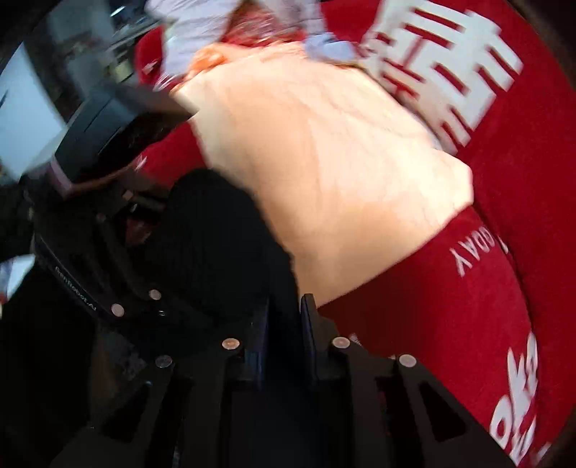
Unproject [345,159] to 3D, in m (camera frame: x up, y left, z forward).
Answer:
(0.100, -0.073, 0.238)

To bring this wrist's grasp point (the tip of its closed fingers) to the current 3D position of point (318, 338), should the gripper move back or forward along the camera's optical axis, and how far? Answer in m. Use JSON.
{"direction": "back", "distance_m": 0.045}

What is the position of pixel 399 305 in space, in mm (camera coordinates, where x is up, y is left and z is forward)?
(-51, -101, 170)

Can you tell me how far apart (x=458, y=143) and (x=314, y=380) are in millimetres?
397

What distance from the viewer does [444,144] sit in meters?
0.28

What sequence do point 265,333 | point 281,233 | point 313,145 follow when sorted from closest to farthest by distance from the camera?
point 265,333 → point 281,233 → point 313,145

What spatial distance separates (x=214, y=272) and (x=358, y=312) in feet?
0.38

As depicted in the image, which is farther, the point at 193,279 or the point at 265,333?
the point at 193,279

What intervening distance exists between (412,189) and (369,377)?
24.1 cm

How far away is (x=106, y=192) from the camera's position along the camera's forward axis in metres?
0.12

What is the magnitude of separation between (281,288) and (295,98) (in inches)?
11.31

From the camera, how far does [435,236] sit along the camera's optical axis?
212 mm

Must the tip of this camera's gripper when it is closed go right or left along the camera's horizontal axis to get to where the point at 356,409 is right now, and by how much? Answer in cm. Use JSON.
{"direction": "right", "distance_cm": 2.0}

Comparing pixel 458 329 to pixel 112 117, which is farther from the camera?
pixel 458 329

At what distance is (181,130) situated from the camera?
26.4 centimetres

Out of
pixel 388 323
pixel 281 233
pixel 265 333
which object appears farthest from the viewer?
pixel 281 233

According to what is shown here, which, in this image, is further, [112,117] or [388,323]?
[388,323]

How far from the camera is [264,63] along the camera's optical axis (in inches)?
13.15

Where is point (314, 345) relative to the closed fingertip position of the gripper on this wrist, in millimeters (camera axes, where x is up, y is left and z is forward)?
(-3, -11, -48)

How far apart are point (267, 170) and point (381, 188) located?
0.13 metres

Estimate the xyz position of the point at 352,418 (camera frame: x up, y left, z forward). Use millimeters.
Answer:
(-46, -19, 44)

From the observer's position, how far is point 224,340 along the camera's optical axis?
79mm

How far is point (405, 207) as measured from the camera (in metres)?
0.22

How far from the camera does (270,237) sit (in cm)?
16.0

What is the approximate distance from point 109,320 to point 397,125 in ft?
1.31

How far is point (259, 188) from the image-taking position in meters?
0.22

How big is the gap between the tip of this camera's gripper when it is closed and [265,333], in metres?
0.04
